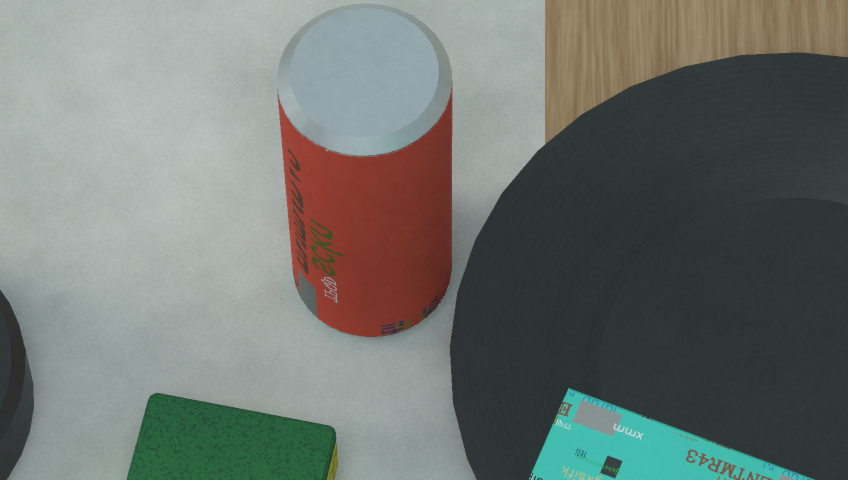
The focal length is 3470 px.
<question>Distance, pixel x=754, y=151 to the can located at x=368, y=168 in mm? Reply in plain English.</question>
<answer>Around 182mm.</answer>
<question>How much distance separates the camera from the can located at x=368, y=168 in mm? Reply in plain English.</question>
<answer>Approximately 1045mm.</answer>
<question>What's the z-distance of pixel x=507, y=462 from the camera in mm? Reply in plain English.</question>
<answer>1117mm, roughly.</answer>
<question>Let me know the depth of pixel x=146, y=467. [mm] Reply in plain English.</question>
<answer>Close to 1104mm.</answer>
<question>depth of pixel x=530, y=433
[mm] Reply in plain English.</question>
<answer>Looks like 1124mm.</answer>
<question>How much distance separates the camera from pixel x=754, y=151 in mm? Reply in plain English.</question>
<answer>1174mm.</answer>
